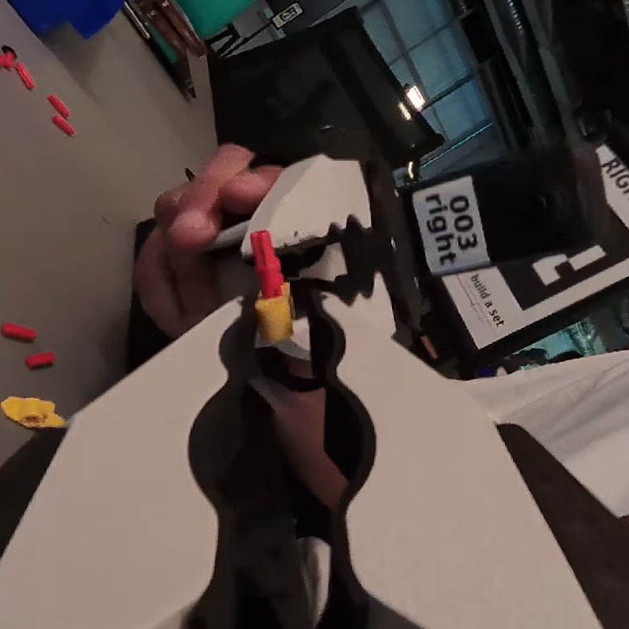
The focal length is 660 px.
What's the distance between the small yellow connector near <274, 318> and the red pin near <265, 253> (meters)?

0.015 meters

From this vantage point, how far off is point <603, 610> (meters)?

0.068 meters

Looking at this photo, is the small yellow connector near <274, 318> farther from the camera than the grey table near <33, 236>? Answer yes or no.

no

Which one is deeper in the image, point <540, 164> or the red pin near <265, 253>?

point <540, 164>

What's the depth of point <595, 439> in this frame (meters)?

0.372 meters

Tell me the distance from the viewpoint to point <138, 314>. [meters]

0.348 meters

Is point <105, 510> nearer the camera than point <563, 169>, or is it the reverse?

point <105, 510>

I'd like the distance from the camera to point <551, 596>. [meters]

0.070 meters

